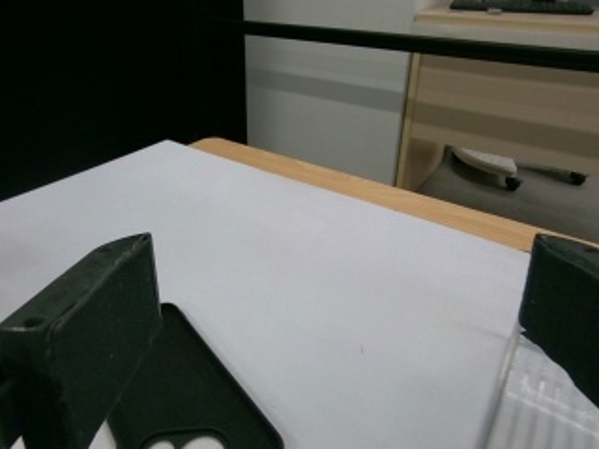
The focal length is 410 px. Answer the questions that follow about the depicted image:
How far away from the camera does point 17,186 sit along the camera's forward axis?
1.248m

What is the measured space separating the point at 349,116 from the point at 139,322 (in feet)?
5.295

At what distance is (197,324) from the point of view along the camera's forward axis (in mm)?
329

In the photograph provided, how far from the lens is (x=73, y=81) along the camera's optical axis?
1320 millimetres

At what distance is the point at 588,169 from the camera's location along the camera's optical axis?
1.255 meters

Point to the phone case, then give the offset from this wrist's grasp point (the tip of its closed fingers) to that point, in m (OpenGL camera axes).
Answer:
(189, 393), offset (-0.083, -0.108, -0.161)

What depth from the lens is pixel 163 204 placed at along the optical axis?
1.628 ft

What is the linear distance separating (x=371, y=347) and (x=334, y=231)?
162 mm

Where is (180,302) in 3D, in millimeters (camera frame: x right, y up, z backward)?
(-102, -67, -350)

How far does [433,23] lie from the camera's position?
4.206 ft

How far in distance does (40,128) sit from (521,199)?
6.196 ft

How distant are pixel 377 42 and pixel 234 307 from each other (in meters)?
0.992

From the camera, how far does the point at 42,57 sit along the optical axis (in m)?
1.228

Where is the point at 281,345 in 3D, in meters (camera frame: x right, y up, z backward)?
(-0.013, -0.092, -0.311)

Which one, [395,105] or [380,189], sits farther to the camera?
[395,105]

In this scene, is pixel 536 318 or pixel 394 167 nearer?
pixel 536 318

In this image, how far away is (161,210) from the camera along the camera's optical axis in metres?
0.484

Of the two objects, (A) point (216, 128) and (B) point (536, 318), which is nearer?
(B) point (536, 318)
